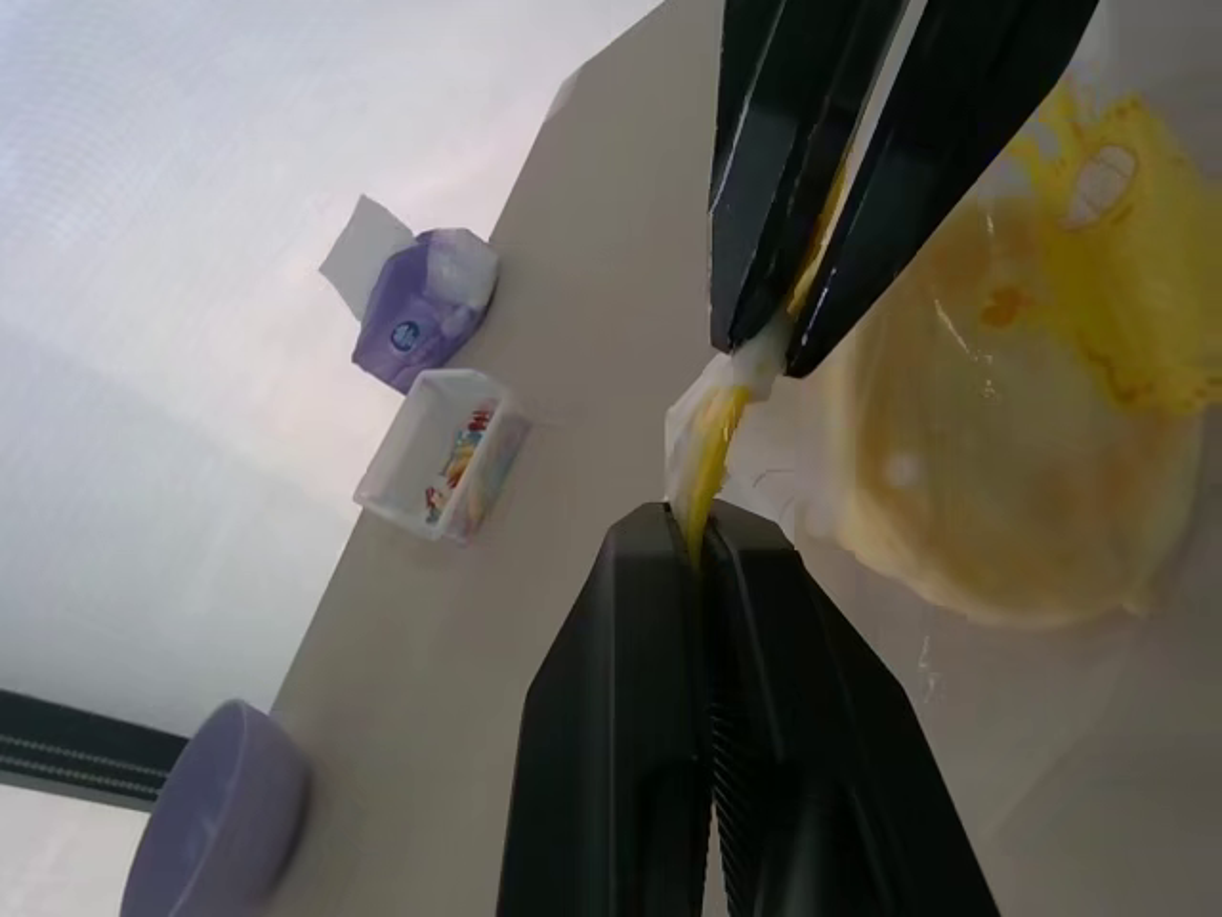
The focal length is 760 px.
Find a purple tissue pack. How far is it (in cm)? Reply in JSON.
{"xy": [430, 297], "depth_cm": 62.0}
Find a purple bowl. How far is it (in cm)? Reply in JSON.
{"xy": [218, 839], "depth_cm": 41.2}
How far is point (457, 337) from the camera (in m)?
0.633
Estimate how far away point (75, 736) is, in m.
0.705
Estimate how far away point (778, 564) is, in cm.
7.4
